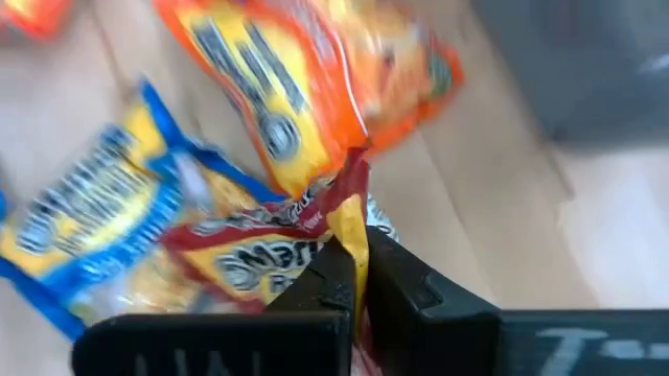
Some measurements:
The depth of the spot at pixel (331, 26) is 6.7 inches.
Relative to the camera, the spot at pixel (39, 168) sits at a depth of 9.0 inches.
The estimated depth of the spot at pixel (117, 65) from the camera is 8.9 inches.
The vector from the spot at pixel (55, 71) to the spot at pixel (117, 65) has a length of 1.9 inches.
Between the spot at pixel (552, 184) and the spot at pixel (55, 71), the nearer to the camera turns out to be the spot at pixel (552, 184).
